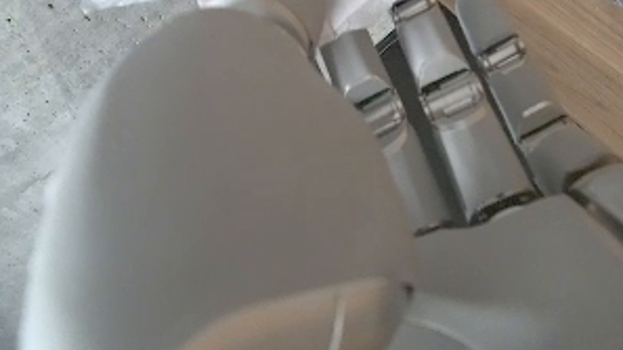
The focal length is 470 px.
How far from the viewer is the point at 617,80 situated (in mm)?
413

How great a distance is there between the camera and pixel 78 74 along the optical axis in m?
0.93

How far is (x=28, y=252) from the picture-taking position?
3.771 feet

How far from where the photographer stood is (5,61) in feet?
2.92

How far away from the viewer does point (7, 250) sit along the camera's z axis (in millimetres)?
1132

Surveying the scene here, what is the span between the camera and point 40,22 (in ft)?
2.82

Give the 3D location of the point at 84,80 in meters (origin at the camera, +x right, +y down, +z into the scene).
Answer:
(-0.430, -0.174, 0.942)

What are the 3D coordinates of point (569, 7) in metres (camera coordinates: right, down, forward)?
(0.252, -0.150, 0.415)

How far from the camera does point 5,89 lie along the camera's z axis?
919 millimetres

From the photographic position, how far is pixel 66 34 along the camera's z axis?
0.88 m

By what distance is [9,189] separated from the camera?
104.5cm
